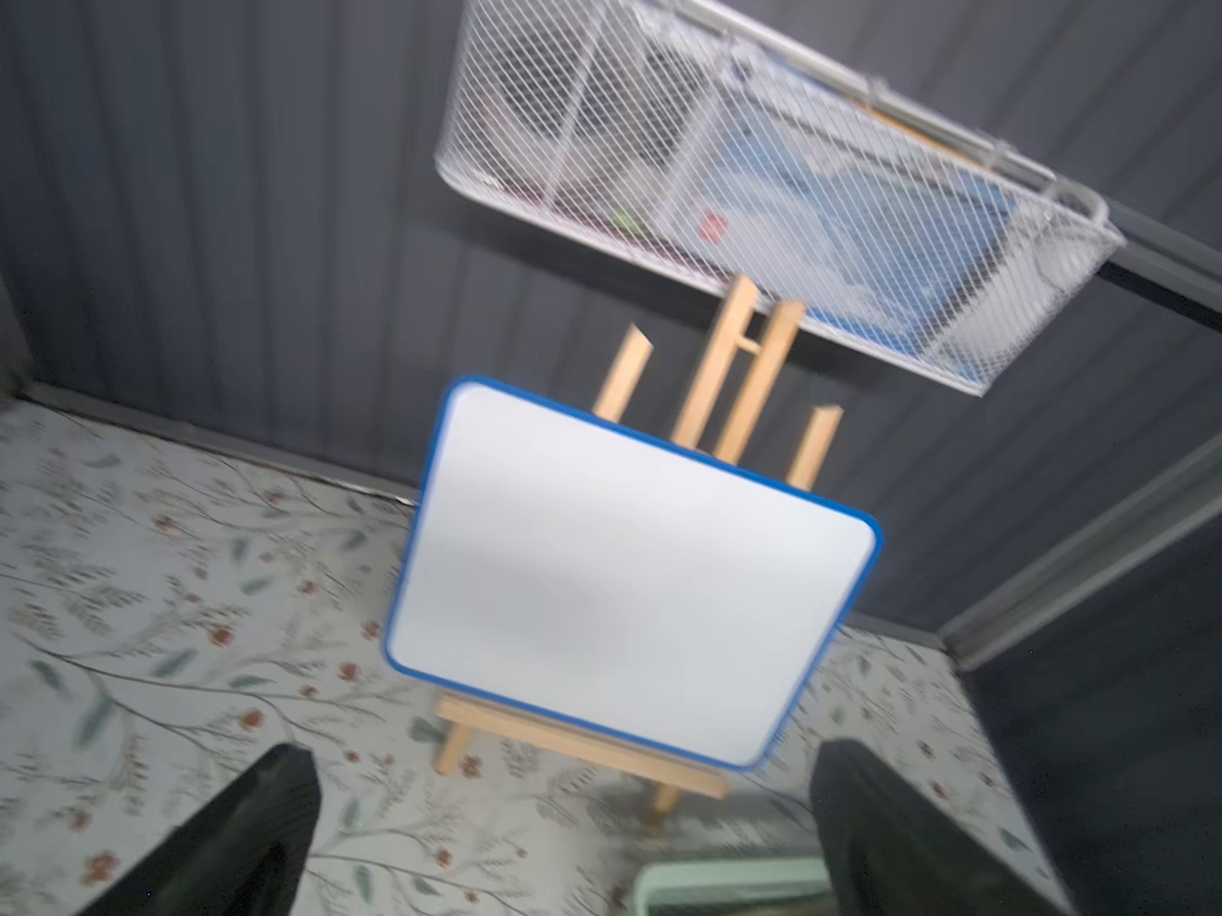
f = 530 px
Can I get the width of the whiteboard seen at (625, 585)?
0.207 meters
